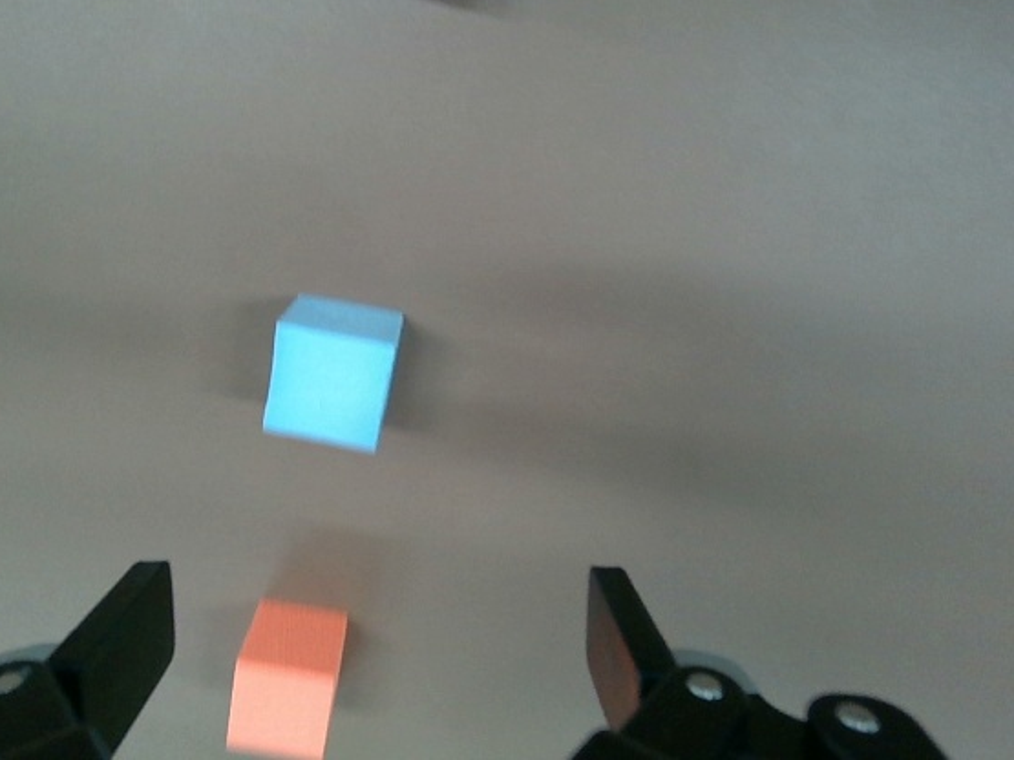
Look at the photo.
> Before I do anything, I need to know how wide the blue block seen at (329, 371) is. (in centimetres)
6.2
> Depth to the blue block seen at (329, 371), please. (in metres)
0.359
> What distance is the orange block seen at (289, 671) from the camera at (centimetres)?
42.0
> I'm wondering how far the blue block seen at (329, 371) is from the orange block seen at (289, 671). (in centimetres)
19.6
